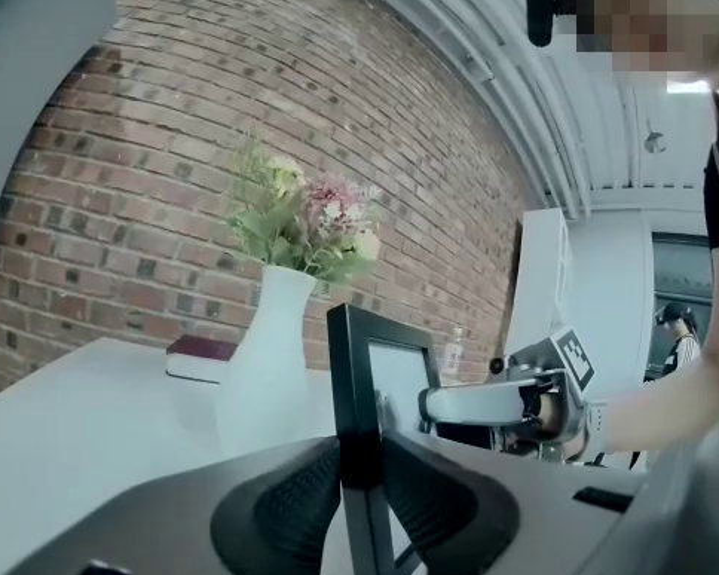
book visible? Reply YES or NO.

YES

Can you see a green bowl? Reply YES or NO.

NO

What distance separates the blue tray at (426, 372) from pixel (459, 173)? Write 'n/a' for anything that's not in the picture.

n/a

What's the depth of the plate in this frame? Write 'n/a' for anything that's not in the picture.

n/a

